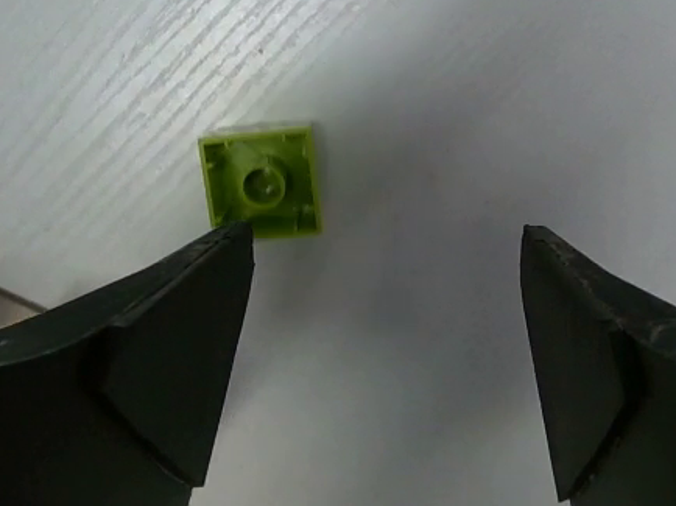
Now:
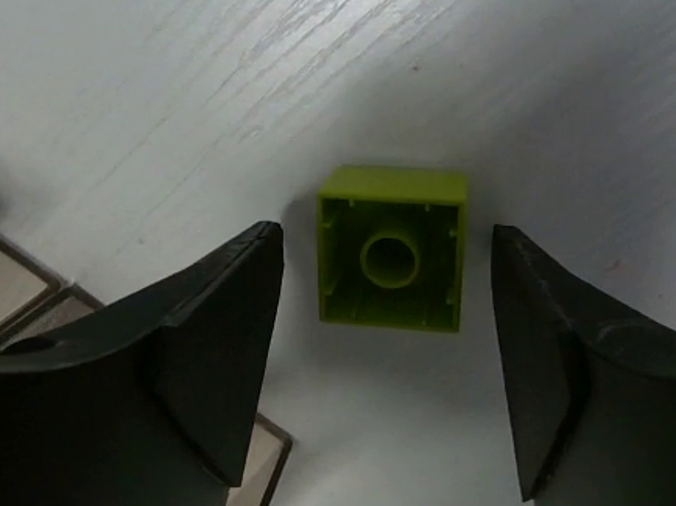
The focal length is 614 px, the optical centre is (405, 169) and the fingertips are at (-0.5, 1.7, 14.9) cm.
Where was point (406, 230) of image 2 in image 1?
[271, 160]
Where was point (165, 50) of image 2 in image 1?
[55, 61]
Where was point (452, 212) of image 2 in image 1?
[302, 138]
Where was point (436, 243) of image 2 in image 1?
[296, 166]
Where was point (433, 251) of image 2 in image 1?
[294, 172]
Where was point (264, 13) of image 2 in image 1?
[136, 22]
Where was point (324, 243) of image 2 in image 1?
[210, 182]
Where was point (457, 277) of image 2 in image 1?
[313, 188]
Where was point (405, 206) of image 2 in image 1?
[267, 140]
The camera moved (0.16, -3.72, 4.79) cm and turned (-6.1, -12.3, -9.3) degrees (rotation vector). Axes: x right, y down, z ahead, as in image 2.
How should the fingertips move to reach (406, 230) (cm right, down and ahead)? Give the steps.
In image 1: (271, 160)
Lens distortion: small
With the camera's turn undone = (271, 160) rotated by (6.1, 12.3, 9.3) degrees = (412, 85)
Parallax in y = 85 - 230 = -145 px
Pixels from centre = 85 - 169 = -84 px
Depth = (focal length * move down - pixels from centre * move ahead) / parallax = (614 * (-3.72) - (-84) * 4.79) / (-145) = (-2284.08 - (-402.36)) / (-145) = -1881.72 / (-145) = 13.0 cm
Right of the camera = (x - centre x) * depth / focal length = (406 - 405) * 13.0 / 614 = 0.0 cm
Down from the camera = (y - centre y) * depth / focal length = (230 - 169) * 13.0 / 614 = 1.3 cm
From the fingertips = (right, down, depth) - fingertips = (0.0, 1.3, 13.0) - (-0.5, 1.7, 14.9) = (0.5, -0.4, -1.9) cm
Would closing now pinch that exact spot? maybe
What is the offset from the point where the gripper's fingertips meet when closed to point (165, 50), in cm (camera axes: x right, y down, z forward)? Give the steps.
In image 1: (55, 61)
Lens distortion: small
With the camera's turn undone = (55, 61) rotated by (6.1, 12.3, 9.3) degrees = (230, -37)
Parallax in y = -37 - 50 = -87 px
Pixels from centre = -37 - 169 = -206 px
Depth = (focal length * move down - pixels from centre * move ahead) / parallax = (614 * (-3.72) - (-206) * 4.79) / (-87) = (-2284.08 - (-986.74)) / (-87) = -1297.34 / (-87) = 14.9 cm
Right of the camera = (x - centre x) * depth / focal length = (165 - 405) * 14.9 / 614 = -5.8 cm
Down from the camera = (y - centre y) * depth / focal length = (50 - 169) * 14.9 / 614 = -2.9 cm
From the fingertips = (right, down, depth) - fingertips = (-5.8, -2.9, 14.9) - (-0.5, 1.7, 14.9) = (-5.3, -4.6, 0.0) cm
Would closing now pinch that exact spot? no
